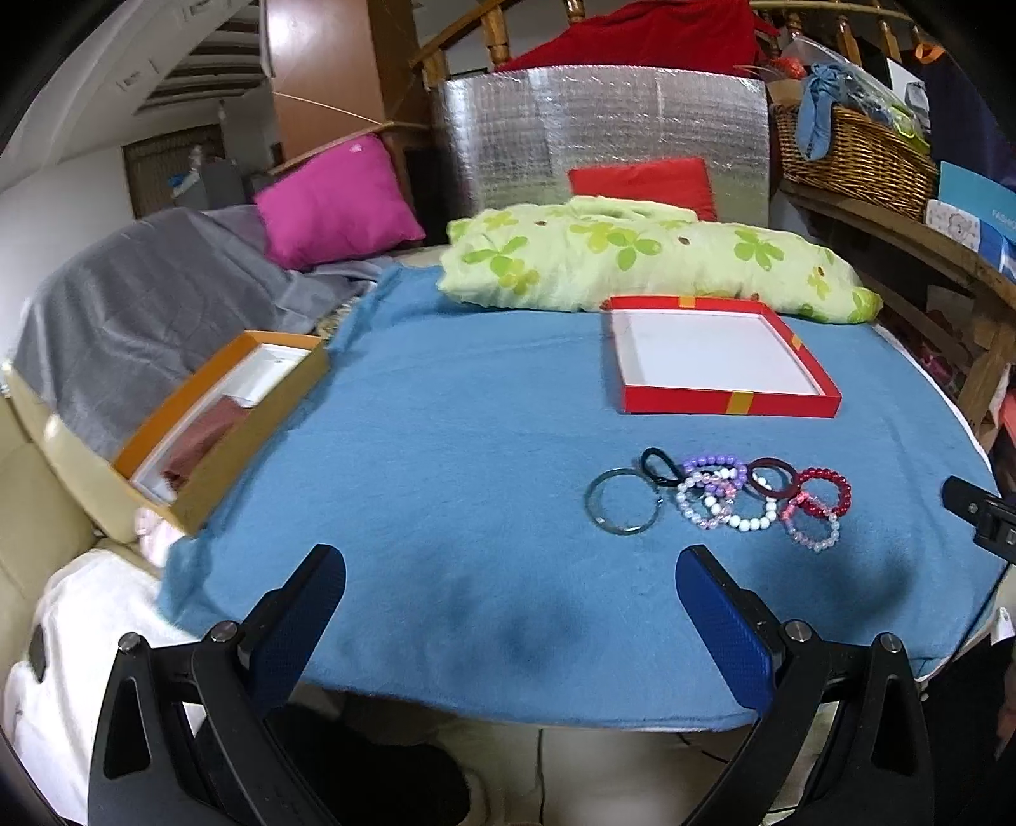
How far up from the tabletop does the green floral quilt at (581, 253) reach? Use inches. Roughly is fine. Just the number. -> 5
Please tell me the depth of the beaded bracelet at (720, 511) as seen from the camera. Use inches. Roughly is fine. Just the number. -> 11
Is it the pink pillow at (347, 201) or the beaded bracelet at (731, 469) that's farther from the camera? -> pink pillow
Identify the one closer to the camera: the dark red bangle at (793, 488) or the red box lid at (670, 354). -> dark red bangle
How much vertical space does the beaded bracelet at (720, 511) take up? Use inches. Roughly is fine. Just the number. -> 1
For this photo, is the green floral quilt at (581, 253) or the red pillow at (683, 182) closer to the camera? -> green floral quilt
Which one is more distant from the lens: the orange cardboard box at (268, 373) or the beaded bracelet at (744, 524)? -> orange cardboard box
